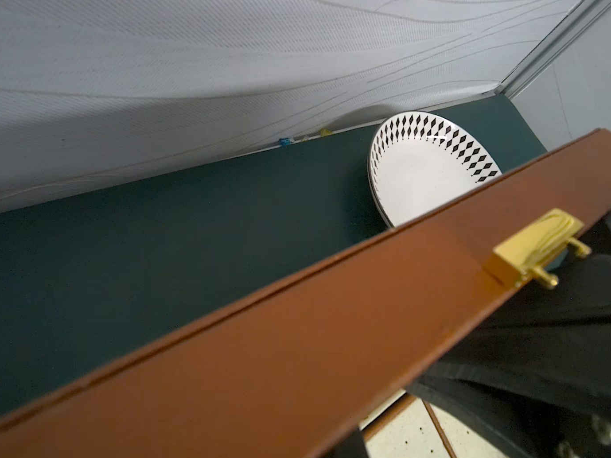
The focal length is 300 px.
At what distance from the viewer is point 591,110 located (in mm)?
457

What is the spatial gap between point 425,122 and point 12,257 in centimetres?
42.4

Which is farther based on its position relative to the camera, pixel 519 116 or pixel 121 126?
pixel 519 116

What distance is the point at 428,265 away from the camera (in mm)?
72

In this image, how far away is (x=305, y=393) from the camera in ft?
0.170

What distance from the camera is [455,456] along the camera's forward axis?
0.208 meters

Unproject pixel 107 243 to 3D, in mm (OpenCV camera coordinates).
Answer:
(-162, 11, 256)

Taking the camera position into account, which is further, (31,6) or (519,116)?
(519,116)

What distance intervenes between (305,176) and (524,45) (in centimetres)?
43.9

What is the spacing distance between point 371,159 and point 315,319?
0.913 feet

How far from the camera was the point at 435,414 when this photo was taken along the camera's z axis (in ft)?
0.708

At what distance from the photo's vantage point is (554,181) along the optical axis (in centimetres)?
10.2

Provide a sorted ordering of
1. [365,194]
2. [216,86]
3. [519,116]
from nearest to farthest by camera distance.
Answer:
[216,86] < [365,194] < [519,116]

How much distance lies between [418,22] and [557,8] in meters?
0.287

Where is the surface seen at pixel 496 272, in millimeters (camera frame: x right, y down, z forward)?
(47, 10, 71)

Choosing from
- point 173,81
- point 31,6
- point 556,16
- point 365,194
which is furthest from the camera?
point 556,16

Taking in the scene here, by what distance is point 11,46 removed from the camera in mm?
166

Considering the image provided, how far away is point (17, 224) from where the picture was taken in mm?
245

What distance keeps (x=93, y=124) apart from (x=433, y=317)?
0.882 feet

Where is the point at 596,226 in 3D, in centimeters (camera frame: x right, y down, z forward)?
(9.8, -0.1, 9.4)

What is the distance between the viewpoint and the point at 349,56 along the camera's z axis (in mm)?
299

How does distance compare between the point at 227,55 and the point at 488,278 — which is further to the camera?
the point at 227,55

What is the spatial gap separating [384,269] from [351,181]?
289 mm
